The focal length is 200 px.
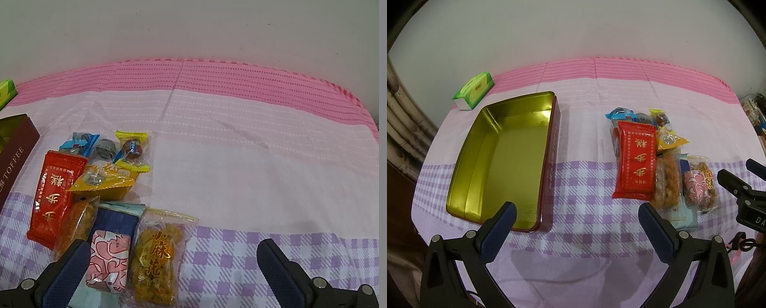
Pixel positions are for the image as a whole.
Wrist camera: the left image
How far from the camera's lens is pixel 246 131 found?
282 millimetres

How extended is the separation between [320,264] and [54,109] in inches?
19.49

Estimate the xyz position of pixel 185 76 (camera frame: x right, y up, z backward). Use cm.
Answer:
(-0.5, 16.1, -39.1)

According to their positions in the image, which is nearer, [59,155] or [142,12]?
[59,155]

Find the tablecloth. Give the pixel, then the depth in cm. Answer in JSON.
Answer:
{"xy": [256, 173], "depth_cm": 23.0}

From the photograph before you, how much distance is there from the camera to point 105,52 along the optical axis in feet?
1.43

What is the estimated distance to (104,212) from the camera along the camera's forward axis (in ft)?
0.57

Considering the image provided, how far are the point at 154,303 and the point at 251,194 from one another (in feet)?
0.49

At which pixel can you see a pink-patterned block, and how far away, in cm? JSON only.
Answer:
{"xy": [109, 262], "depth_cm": 12.2}

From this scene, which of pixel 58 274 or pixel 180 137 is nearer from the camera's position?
pixel 58 274

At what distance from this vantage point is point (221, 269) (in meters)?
0.15

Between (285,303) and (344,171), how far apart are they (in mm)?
271

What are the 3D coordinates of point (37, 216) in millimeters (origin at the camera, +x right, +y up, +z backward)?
(-163, -62, -160)

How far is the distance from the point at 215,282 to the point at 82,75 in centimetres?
51.5

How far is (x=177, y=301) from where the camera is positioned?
131 millimetres

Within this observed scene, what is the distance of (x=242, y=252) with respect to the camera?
0.17 metres

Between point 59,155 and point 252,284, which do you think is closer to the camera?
point 252,284

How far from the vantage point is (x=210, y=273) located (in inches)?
5.97

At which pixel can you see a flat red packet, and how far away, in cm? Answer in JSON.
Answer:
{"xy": [55, 199], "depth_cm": 16.8}

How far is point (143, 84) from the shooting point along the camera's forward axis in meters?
0.37
